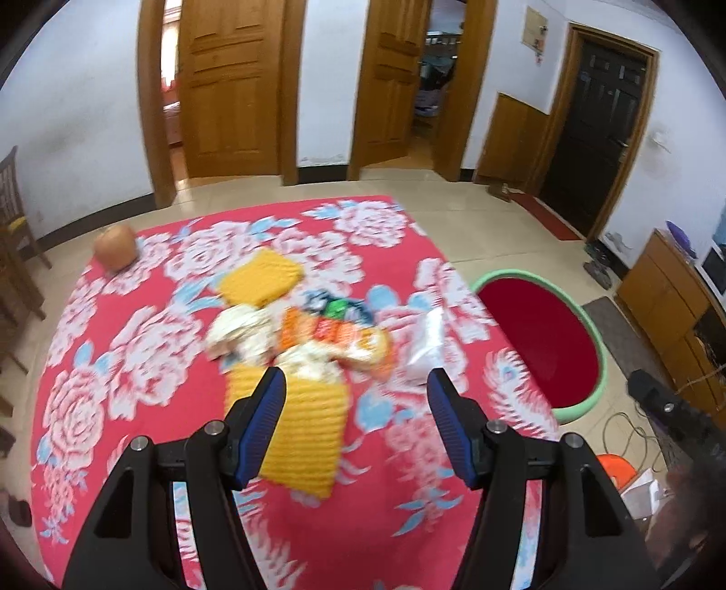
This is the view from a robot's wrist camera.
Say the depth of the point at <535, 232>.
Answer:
67.6 inches.
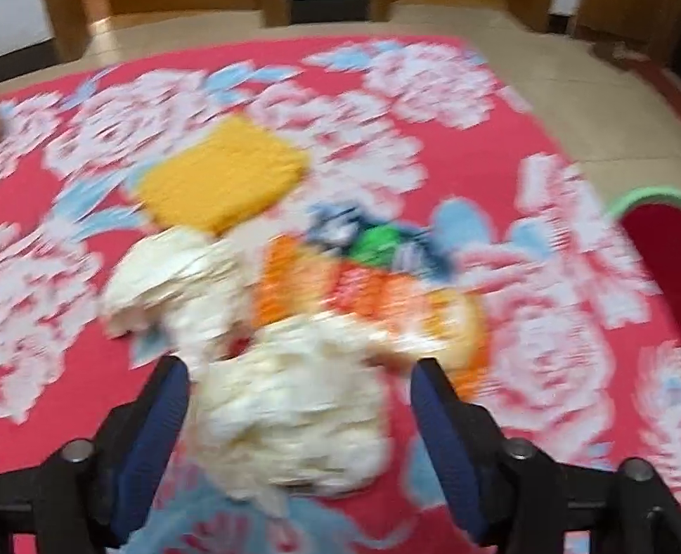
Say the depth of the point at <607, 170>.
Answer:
46.2 inches.
